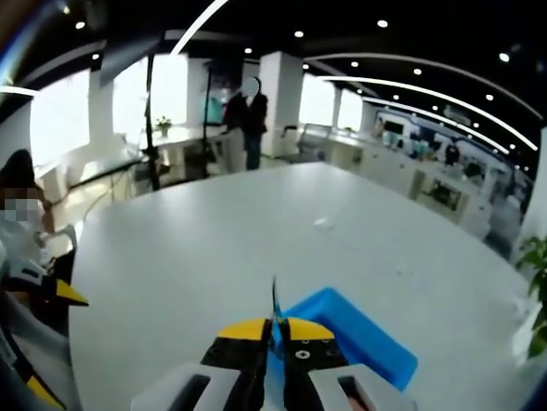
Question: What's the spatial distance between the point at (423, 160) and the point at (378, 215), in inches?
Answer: around 173.6 in

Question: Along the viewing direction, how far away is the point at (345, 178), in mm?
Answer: around 897 mm

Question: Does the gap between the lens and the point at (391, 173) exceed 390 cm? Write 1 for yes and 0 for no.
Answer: 0

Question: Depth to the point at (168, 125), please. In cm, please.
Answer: around 256.7 cm

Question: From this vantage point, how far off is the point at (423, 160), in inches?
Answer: around 138.3 in

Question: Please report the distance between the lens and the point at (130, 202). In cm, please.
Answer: around 53.4 cm

